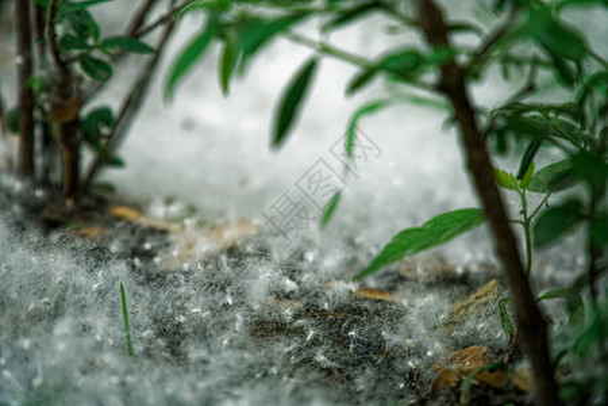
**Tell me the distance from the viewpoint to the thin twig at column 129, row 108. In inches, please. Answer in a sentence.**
The camera is separated from the thin twig at column 129, row 108 by 21.9 inches.

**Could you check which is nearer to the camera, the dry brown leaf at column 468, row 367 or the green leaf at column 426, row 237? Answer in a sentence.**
Of the dry brown leaf at column 468, row 367 and the green leaf at column 426, row 237, nearest the camera position is the green leaf.

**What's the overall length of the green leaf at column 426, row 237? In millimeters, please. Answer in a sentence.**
Taking its longest dimension, the green leaf at column 426, row 237 measures about 59 millimeters.

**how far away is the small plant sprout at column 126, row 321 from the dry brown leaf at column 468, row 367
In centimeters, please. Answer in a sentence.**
Going straight from the dry brown leaf at column 468, row 367 to the small plant sprout at column 126, row 321 covers 16.6 centimeters.

